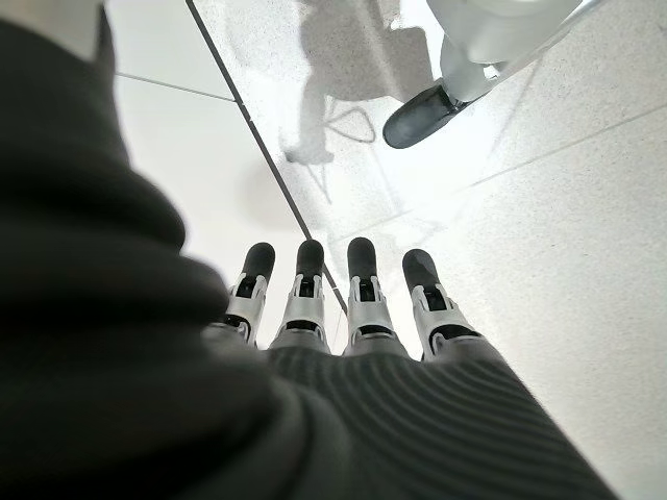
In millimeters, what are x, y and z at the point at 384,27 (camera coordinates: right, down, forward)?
(123, -357, 486)

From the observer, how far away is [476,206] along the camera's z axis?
0.541 m

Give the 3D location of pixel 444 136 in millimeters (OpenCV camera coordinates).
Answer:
(232, -196, 518)

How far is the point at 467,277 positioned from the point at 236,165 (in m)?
0.462

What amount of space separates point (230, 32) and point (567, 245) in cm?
68.7

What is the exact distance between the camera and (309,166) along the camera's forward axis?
1.884 ft

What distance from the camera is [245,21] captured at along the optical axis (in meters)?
0.518

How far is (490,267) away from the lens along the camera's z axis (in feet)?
1.862

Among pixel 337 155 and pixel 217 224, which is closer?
pixel 217 224

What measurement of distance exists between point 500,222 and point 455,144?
6.27 inches

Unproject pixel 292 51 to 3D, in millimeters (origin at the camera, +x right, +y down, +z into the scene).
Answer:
(-24, -341, 520)

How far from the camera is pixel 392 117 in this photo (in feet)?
1.664

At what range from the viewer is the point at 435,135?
1.710ft

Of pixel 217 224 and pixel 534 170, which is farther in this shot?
pixel 534 170

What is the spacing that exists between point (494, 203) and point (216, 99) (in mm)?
482

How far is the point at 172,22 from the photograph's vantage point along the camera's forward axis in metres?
0.394

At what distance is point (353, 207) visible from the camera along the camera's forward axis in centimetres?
58.3

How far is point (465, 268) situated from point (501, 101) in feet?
0.933

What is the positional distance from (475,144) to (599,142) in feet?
0.601

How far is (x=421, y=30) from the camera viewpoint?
477mm
